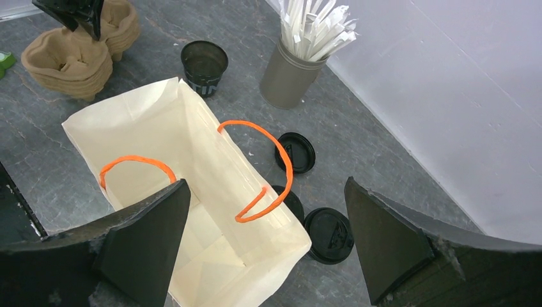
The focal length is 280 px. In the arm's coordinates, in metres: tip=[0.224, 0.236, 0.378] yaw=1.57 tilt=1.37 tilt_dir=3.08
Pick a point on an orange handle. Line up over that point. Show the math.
Orange handle: at (106, 169)
Going straight down, the gripper lands at: (206, 260)
Error right in the picture ≈ -0.103 m
Error up in the picture ≈ 0.031 m
Picture right, in the arm's axes = (cos(yaw), sin(yaw)) = (cos(1.57), sin(1.57)) = (0.001, 1.000)
Picture up, in the arm's axes = (-sin(yaw), cos(yaw)) = (-1.000, 0.001)
Move = error right * picture right + error up * picture up = -0.103 * (0.001, 1.000) + 0.031 * (-1.000, 0.001) = (-0.031, -0.103) m
Target = tip + move = (0.224, 0.236) + (-0.031, -0.103) = (0.193, 0.133) m
Length of the move = sqrt((-0.031)^2 + (-0.103)^2) = 0.108 m
Lined up already (within 0.02 m)? 0.108 >= 0.02, so no
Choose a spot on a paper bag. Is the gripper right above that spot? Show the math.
Paper bag: at (154, 123)
Going straight down, the gripper lands at: (206, 260)
Error right in the picture ≈ -0.087 m
Error up in the picture ≈ 0.114 m
Picture right, in the arm's axes = (cos(yaw), sin(yaw)) = (cos(1.57), sin(1.57)) = (0.001, 1.000)
Picture up, in the arm's axes = (-sin(yaw), cos(yaw)) = (-1.000, 0.001)
Move = error right * picture right + error up * picture up = -0.087 * (0.001, 1.000) + 0.114 * (-1.000, 0.001) = (-0.114, -0.087) m
Target = tip + move = (0.224, 0.236) + (-0.114, -0.087) = (0.110, 0.149) m
Length of the move = sqrt((-0.114)^2 + (-0.087)^2) = 0.143 m
Lined up (within 0.02 m)? 0.143 >= 0.02, so no
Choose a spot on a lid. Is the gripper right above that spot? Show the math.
Lid: at (326, 222)
Going straight down, the gripper lands at: (206, 260)
Error right in the picture ≈ 0.175 m
Error up in the picture ≈ 0.053 m
Picture right, in the arm's axes = (cos(yaw), sin(yaw)) = (cos(1.57), sin(1.57)) = (0.001, 1.000)
Picture up, in the arm's axes = (-sin(yaw), cos(yaw)) = (-1.000, 0.001)
Move = error right * picture right + error up * picture up = 0.175 * (0.001, 1.000) + 0.053 * (-1.000, 0.001) = (-0.053, 0.175) m
Target = tip + move = (0.224, 0.236) + (-0.053, 0.175) = (0.171, 0.411) m
Length of the move = sqrt((-0.053)^2 + 0.175^2) = 0.183 m
Lined up (within 0.02 m)? 0.183 >= 0.02, so no
